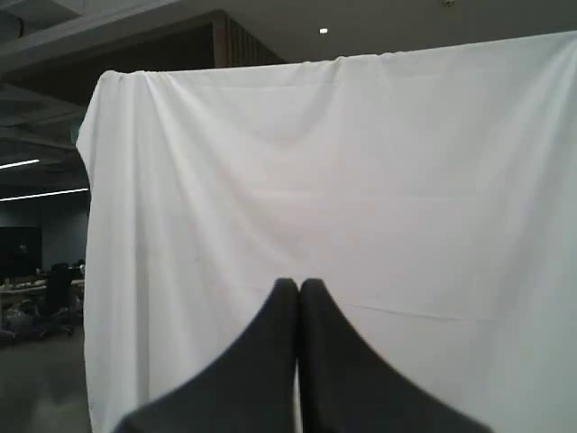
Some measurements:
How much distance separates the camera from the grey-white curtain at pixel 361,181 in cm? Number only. 103.2
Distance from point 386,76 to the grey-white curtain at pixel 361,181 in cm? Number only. 25.2
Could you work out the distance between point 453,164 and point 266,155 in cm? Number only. 45.5
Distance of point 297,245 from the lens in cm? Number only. 107.7
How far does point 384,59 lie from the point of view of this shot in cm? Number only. 104.5
